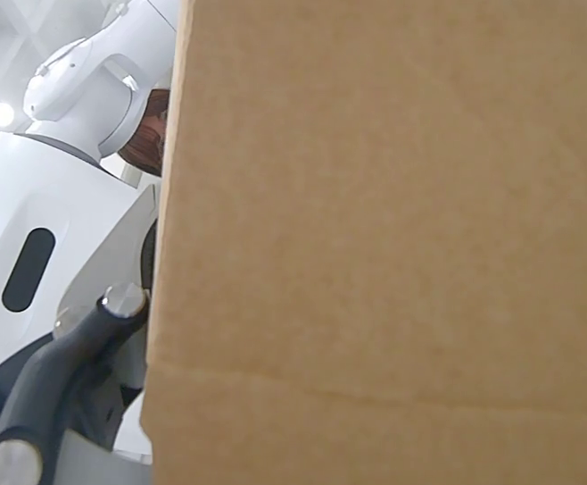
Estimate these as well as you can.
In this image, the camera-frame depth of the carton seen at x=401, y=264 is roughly 64 mm.
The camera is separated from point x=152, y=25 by 431 mm.
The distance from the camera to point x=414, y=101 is 72 mm.
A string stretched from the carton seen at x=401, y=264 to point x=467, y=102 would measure 31 mm.
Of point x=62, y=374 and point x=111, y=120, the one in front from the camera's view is point x=62, y=374.
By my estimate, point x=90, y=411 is 68 mm from the camera.
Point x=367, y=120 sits 69 mm from the camera.
